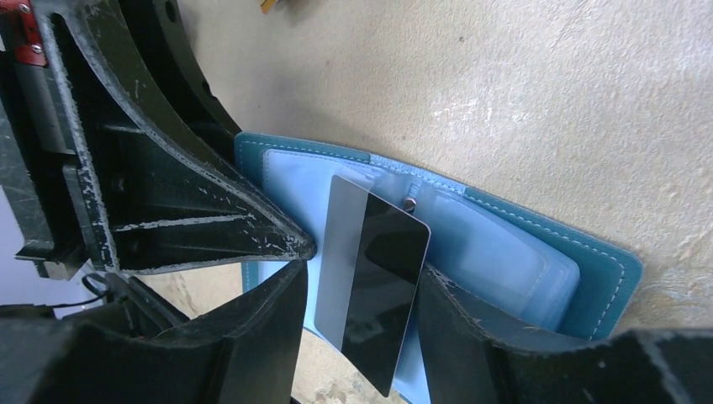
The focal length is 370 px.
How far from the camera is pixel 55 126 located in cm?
11.5

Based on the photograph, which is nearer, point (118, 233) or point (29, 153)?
point (29, 153)

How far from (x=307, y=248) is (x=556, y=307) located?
102 mm

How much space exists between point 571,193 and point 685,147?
29 millimetres

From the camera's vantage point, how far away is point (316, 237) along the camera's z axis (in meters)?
0.169

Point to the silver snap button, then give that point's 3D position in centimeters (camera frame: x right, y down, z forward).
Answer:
[410,204], at (1.9, -0.1, 14.8)

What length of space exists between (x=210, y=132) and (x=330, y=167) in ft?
0.173

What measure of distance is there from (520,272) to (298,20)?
0.509 ft

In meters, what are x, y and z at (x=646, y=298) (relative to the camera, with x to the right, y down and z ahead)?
(0.082, 0.026, 0.104)

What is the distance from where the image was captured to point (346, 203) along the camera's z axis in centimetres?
15.3

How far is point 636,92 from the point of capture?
0.099m

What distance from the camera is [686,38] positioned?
0.297 ft

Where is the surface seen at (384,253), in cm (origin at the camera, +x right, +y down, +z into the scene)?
(0.8, 1.8, 14.3)

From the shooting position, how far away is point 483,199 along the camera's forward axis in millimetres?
130

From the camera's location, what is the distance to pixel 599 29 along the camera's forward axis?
10.2 cm

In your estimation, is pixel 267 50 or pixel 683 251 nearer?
pixel 683 251

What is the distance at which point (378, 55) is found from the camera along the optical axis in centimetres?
15.3

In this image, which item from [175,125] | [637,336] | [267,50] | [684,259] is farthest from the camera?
[267,50]
